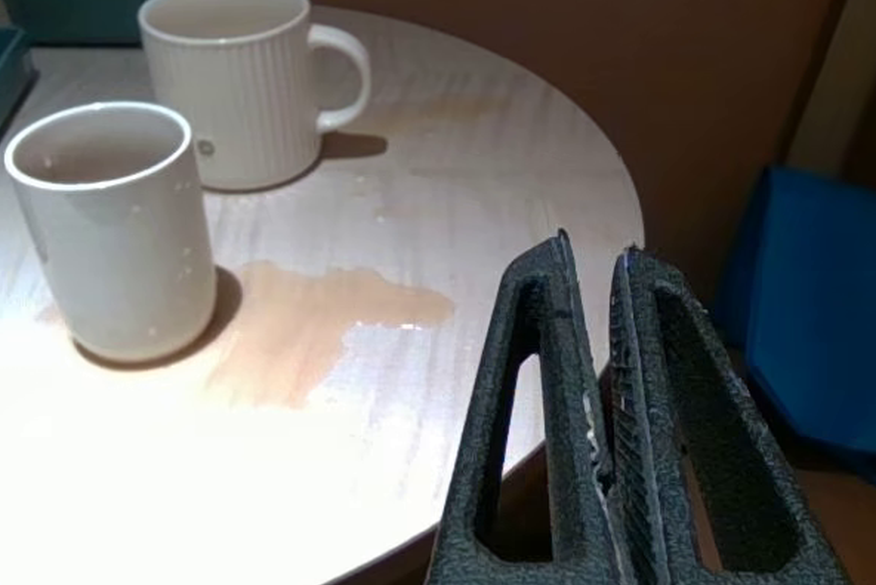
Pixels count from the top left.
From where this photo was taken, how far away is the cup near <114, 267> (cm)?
approx. 40.1 cm
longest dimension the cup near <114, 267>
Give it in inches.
approx. 4.6 in
